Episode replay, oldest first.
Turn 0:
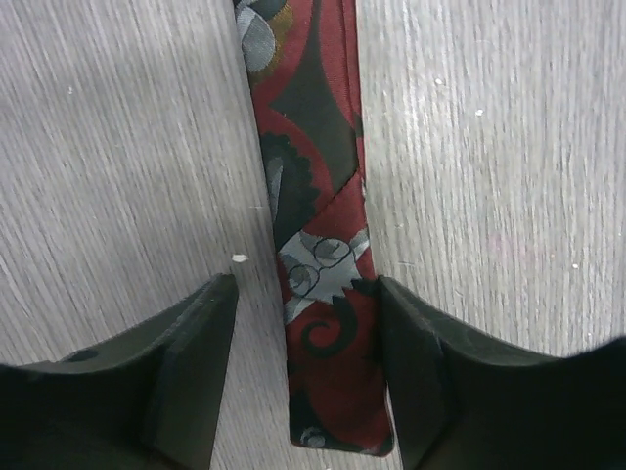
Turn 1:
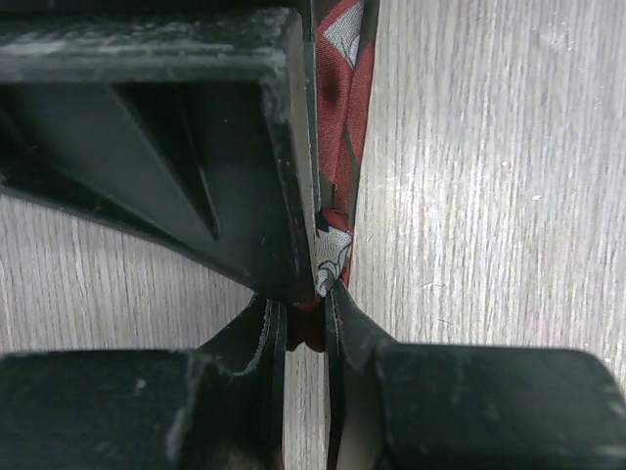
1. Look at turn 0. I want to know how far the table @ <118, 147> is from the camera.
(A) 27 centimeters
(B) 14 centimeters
(B)
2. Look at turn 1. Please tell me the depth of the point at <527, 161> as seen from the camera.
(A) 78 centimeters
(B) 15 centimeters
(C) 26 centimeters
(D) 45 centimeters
(B)
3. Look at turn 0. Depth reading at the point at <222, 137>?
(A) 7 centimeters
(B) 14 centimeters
(B)
